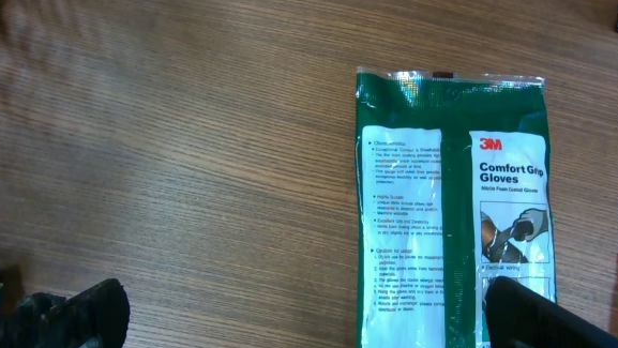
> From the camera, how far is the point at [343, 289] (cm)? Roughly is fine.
Roughly 23 cm.
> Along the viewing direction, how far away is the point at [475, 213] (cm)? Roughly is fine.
It's 22 cm away.
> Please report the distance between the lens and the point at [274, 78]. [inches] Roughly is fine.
10 in from the camera.
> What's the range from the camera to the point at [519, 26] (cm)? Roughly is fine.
It's roughly 26 cm from the lens.
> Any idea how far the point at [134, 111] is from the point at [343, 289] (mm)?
~184 mm
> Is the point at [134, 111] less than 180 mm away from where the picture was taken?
Nope
